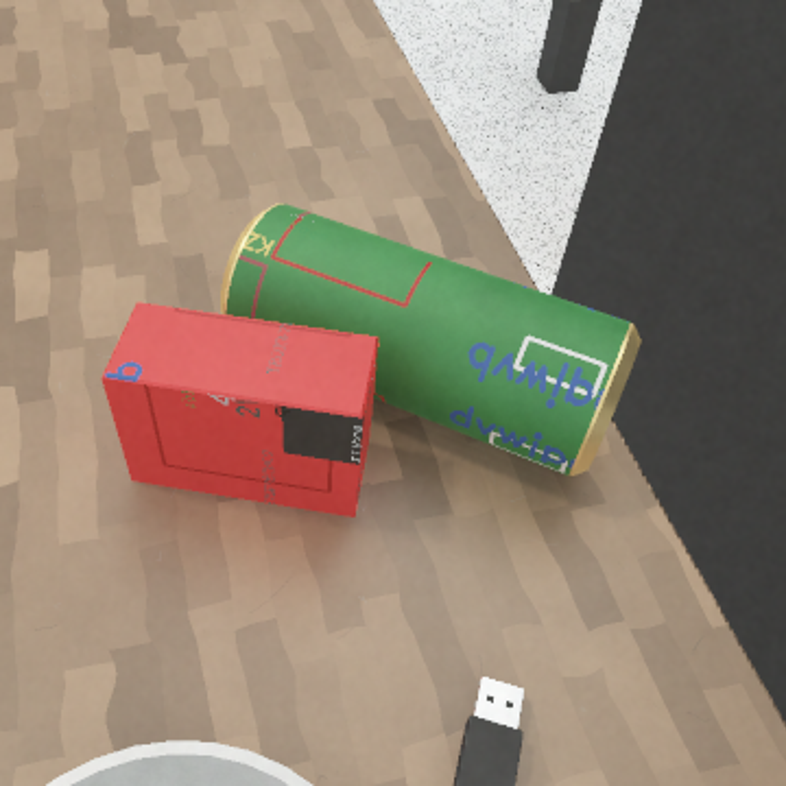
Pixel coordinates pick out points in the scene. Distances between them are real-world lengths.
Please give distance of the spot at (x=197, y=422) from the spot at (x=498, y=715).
about 0.117 m
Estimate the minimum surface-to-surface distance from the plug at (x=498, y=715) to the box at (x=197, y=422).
about 0.064 m
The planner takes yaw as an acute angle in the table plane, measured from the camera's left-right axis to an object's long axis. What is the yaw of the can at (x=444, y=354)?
about 24°
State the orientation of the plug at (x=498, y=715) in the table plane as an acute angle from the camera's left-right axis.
about 75°
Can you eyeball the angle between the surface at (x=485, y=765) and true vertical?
about 90°
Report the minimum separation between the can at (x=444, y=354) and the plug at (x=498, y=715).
about 0.068 m
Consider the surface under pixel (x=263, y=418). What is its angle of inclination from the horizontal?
about 90°
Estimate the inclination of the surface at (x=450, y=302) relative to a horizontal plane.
about 15°
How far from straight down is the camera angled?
about 40°
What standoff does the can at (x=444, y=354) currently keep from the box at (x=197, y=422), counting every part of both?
about 0.005 m
